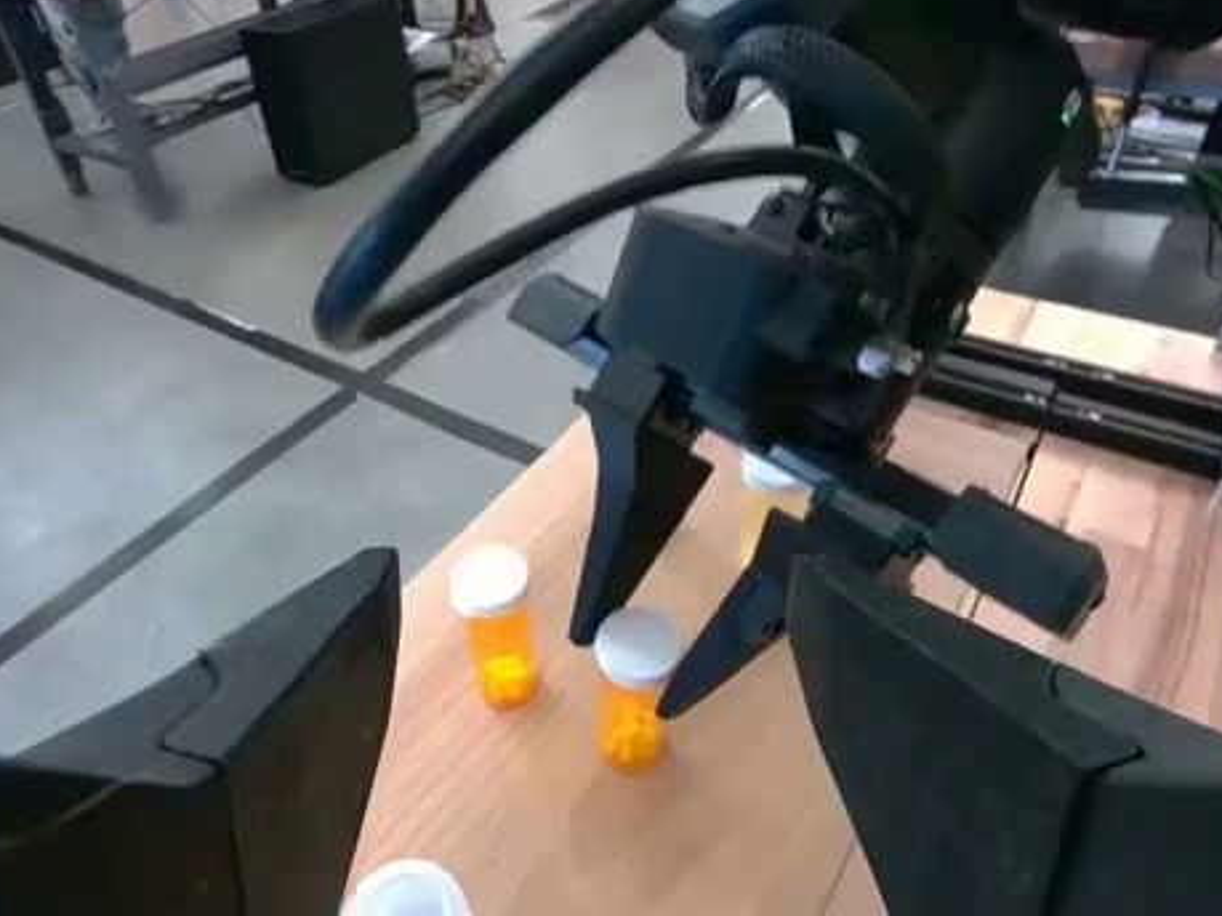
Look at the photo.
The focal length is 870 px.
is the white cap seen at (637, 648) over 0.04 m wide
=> Nope
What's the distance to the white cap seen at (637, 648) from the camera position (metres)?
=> About 0.261 m
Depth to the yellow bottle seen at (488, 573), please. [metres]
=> About 0.291 m
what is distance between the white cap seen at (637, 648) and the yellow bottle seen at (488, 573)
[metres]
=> About 0.058 m
